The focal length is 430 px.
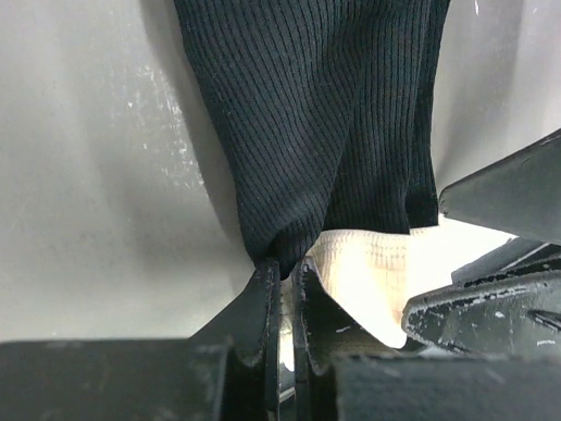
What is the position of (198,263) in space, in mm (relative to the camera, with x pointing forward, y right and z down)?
(139, -27, 17)

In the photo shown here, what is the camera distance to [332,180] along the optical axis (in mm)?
138

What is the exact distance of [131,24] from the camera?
105 millimetres

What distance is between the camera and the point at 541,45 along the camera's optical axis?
0.19m

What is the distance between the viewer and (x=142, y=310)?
0.14 metres

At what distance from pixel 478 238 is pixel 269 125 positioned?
14.8cm

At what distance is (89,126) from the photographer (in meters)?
0.11

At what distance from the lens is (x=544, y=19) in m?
0.18

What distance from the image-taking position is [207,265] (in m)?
0.14

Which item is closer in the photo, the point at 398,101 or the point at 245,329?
the point at 245,329

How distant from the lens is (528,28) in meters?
0.18

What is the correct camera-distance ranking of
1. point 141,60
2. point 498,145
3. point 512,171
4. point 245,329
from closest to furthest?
point 245,329
point 141,60
point 512,171
point 498,145

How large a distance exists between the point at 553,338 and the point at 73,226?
0.13 m

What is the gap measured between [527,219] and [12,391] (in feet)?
0.59

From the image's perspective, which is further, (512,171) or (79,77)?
(512,171)

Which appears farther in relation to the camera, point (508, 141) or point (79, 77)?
point (508, 141)

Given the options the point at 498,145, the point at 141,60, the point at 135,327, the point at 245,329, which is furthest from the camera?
the point at 498,145

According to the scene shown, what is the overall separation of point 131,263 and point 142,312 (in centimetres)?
1.8

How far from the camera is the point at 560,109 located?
0.21 m

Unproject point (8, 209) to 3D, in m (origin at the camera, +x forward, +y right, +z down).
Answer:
(0.106, -0.068, 0.000)

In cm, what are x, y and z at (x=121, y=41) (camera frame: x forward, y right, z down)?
(10.5, -4.0, -4.2)

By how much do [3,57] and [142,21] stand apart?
0.107 feet
